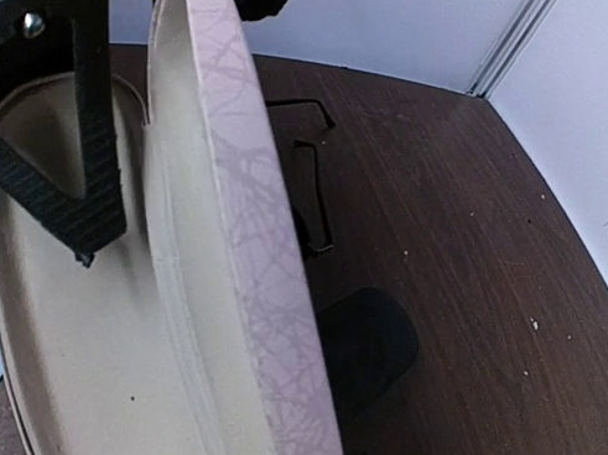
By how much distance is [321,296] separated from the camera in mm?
285

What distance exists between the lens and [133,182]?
0.13 m

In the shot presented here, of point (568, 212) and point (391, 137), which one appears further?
point (568, 212)

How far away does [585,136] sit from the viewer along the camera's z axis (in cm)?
46.8

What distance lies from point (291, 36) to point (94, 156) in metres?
0.46

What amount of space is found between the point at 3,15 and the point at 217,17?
67 millimetres

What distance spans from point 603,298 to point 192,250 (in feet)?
1.56

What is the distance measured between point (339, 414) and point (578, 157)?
0.49 meters

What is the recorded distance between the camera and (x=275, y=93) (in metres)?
0.42

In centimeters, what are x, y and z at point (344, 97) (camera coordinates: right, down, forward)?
(4.5, -14.7, 45.6)

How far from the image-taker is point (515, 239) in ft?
1.30

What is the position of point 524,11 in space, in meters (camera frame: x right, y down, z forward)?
(0.334, -0.338, 0.527)

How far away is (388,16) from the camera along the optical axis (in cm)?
51.3

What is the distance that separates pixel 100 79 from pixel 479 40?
62.8 centimetres

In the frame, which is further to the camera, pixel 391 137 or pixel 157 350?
pixel 391 137

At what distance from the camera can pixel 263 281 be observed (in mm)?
58

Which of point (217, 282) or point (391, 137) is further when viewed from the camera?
point (391, 137)

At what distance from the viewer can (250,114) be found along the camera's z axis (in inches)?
2.61

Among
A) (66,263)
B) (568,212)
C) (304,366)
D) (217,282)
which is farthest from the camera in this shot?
(568,212)

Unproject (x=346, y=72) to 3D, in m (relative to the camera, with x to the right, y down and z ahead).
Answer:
(0.050, -0.192, 0.494)

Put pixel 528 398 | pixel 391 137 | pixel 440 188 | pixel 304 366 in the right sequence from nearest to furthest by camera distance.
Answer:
pixel 304 366 < pixel 528 398 < pixel 440 188 < pixel 391 137

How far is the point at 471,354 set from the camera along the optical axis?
0.956 feet

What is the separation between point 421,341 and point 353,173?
16.4 cm
